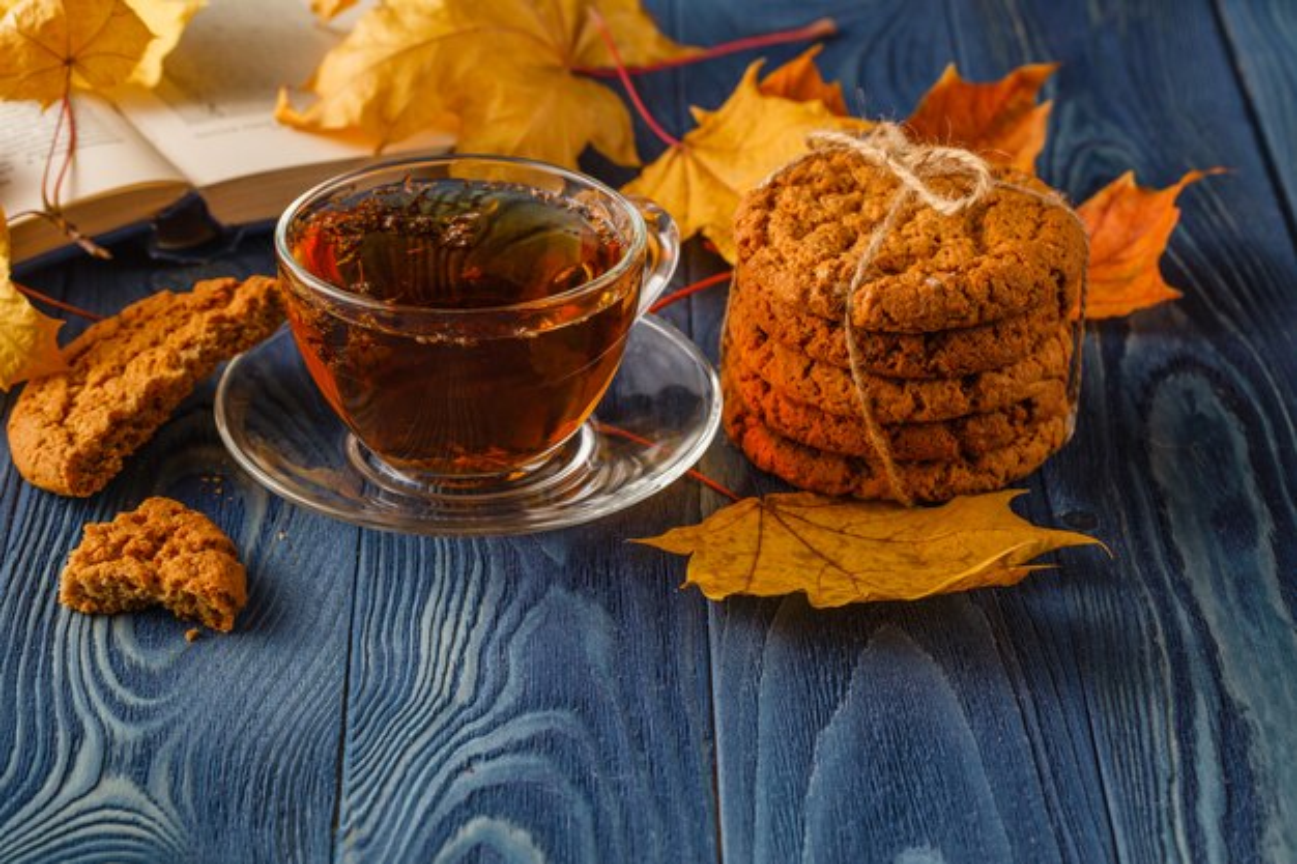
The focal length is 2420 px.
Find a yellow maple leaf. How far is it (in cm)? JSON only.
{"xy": [860, 550], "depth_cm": 64.0}
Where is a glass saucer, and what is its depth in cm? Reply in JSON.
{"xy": [548, 500], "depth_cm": 65.5}
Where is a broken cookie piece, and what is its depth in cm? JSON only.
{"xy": [156, 566], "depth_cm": 63.1}
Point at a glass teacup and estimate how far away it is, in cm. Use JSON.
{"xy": [467, 309], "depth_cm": 63.4}
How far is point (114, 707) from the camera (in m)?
0.603
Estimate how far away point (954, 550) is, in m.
0.635
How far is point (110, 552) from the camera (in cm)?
63.6
